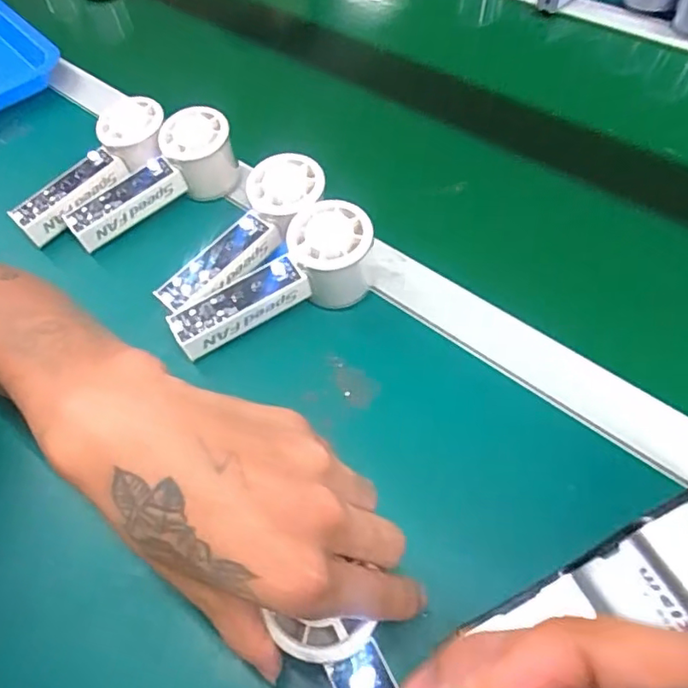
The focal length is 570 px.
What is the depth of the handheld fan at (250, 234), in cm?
41.7
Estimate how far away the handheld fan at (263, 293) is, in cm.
40.0
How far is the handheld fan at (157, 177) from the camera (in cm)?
46.8
